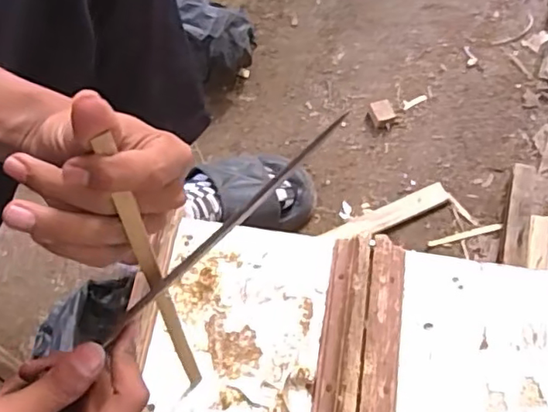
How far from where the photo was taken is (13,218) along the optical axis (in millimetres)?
281

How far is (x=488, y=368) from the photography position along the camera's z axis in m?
0.440

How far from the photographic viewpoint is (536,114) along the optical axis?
884 mm

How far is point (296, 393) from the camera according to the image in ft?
1.430

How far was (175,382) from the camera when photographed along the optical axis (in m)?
0.442

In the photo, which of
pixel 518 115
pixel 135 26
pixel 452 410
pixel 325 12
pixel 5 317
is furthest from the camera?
pixel 325 12

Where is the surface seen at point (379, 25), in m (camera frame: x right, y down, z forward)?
(0.175, -0.299, 0.965)

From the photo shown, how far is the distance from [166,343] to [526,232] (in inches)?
21.48

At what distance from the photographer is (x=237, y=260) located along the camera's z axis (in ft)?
1.576

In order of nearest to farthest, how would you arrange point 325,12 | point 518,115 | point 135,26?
1. point 135,26
2. point 518,115
3. point 325,12

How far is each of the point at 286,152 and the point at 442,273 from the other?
42.4cm

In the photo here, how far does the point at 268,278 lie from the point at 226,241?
0.047 meters

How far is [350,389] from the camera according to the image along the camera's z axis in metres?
0.409

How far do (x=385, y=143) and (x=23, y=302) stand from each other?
56.2 cm

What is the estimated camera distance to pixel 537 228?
79.6cm

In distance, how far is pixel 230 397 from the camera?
1.428 ft

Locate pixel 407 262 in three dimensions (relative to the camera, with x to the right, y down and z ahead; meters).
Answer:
(0.110, 0.046, 0.477)

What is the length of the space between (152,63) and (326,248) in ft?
0.738

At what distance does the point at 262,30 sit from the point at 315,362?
66.3cm

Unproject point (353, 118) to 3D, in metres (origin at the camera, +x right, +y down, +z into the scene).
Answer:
(0.120, -0.131, 0.877)

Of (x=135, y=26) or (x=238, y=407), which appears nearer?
(x=238, y=407)

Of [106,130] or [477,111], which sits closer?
[106,130]

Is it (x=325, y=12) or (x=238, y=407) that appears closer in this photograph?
(x=238, y=407)
